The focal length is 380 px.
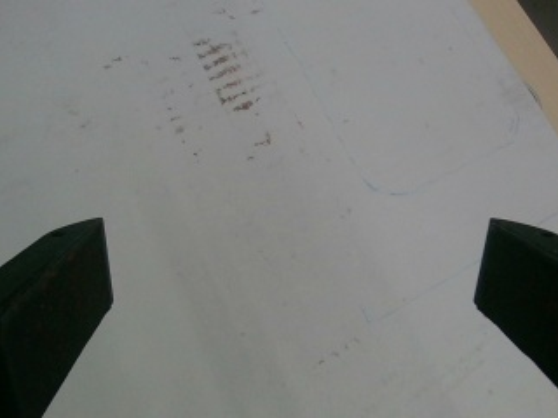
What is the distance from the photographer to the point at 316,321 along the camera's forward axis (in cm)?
26.8

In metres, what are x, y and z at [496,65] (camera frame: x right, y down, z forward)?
(0.207, -0.137, 0.373)

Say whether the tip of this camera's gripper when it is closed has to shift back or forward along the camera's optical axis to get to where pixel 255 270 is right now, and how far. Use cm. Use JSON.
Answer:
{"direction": "forward", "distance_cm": 15.5}

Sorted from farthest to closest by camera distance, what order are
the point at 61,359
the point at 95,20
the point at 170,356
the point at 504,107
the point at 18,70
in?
the point at 504,107 → the point at 95,20 → the point at 18,70 → the point at 170,356 → the point at 61,359

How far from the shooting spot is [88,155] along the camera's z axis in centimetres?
26.2

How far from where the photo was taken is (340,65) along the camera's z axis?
0.332 m

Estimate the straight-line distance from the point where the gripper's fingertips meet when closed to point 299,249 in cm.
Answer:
16.8

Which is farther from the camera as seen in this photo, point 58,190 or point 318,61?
point 318,61

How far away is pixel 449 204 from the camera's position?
31.9 centimetres

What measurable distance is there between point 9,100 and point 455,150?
1.165 ft

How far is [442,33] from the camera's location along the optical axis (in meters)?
0.369

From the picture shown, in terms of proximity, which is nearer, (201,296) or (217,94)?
(201,296)

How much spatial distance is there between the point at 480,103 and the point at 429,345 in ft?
0.728

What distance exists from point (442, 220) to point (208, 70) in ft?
0.733

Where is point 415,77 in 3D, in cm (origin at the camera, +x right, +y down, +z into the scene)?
(12.2, -11.8, 34.7)

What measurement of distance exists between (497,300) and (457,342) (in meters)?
0.225

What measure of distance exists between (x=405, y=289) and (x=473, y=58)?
23.7cm

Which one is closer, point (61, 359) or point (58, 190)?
point (61, 359)

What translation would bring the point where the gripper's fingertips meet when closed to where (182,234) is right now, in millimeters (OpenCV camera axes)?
(-70, 11, 150)

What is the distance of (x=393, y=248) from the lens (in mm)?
297

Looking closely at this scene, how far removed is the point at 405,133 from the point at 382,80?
0.169 ft

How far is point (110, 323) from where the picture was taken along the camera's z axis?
0.778ft

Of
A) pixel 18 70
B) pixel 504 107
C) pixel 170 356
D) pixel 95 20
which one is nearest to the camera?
pixel 170 356

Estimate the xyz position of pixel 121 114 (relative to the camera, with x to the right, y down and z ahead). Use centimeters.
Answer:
(-11.8, -7.1, 27.5)

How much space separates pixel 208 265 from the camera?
26.1 centimetres

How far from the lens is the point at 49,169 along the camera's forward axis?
0.253 metres

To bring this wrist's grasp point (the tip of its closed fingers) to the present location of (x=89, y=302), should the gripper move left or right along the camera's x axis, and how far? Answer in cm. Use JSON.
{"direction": "left", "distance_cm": 4.3}
